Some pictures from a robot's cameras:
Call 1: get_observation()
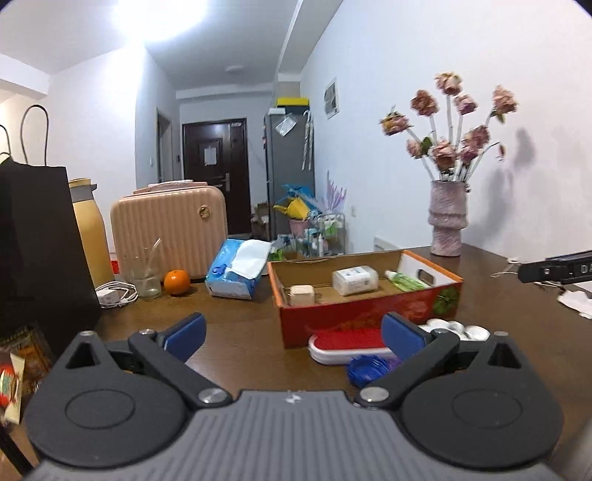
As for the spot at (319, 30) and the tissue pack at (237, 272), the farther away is the spot at (319, 30).
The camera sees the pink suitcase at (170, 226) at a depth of 622 millimetres.
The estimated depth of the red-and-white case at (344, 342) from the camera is 357 millimetres.
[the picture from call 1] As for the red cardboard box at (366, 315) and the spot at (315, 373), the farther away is the red cardboard box at (366, 315).
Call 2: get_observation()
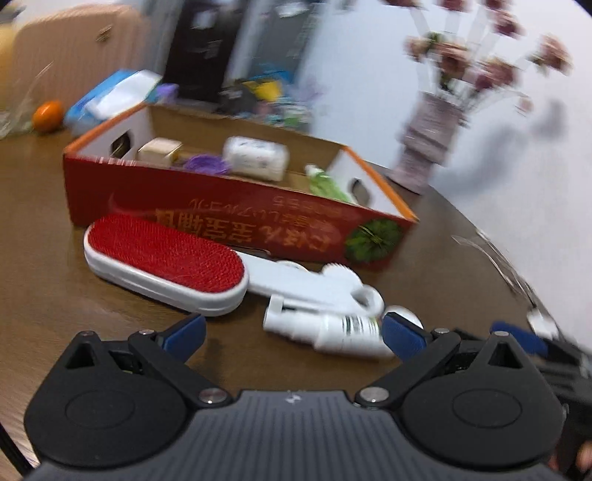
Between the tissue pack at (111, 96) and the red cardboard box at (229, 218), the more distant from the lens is the tissue pack.
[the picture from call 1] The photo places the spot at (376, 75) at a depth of 1456 millimetres.
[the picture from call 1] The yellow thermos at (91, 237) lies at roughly 592 millimetres from the camera.
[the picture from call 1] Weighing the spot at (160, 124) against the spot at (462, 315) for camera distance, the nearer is the spot at (462, 315).
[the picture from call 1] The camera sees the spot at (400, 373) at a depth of 68 millimetres.
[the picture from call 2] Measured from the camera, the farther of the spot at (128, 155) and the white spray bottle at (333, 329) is the spot at (128, 155).
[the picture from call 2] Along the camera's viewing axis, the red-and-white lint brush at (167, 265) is 165 millimetres out.
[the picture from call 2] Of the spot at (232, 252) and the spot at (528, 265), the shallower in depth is the spot at (232, 252).
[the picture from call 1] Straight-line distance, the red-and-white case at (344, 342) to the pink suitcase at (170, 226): 489 millimetres.
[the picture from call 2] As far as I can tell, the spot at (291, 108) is 1881 millimetres from the camera.
